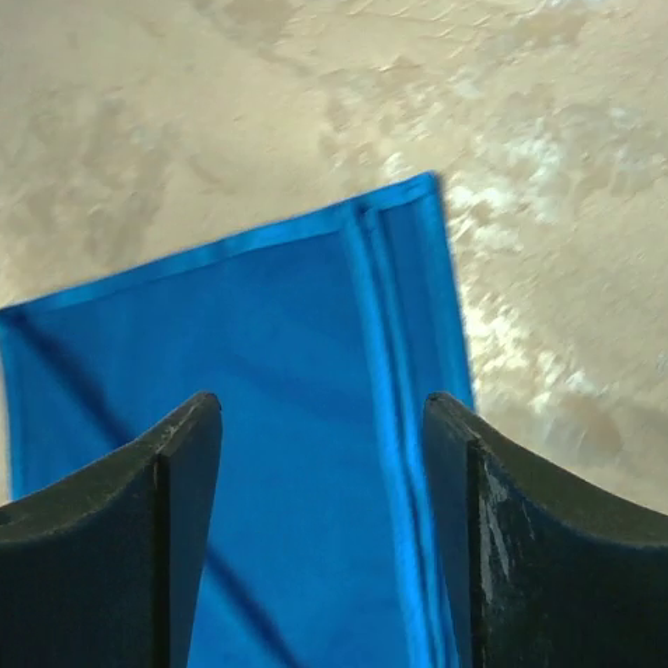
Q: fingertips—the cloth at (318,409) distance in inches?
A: 3.4 inches
